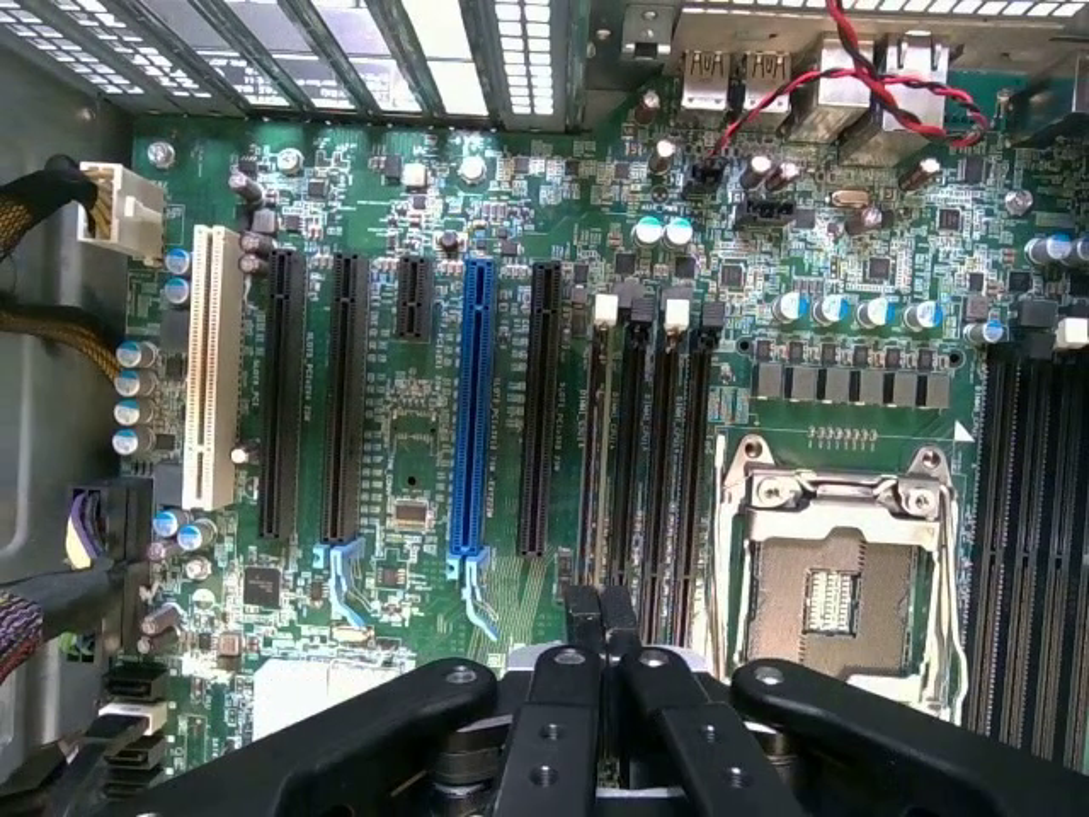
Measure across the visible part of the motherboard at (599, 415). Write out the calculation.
Physical size ≈ 27.2 cm
Endpoints: (118, 447), (986, 391)
Apparent size = sqrt((986 - 118)^2 + (447 - 391)^2) = 870 px
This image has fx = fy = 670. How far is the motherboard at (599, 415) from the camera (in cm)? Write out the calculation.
Distance from the camera = focal length * physical size / apparent size = 670 * 27.2 / 870 = 20.9 cm
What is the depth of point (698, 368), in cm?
20.6
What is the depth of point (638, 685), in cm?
10.5
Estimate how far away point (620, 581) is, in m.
0.211
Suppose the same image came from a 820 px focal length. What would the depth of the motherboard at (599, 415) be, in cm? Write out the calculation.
Distance from the camera = focal length * physical size / apparent size = 820 * 27.2 / 870 = 25.6 cm
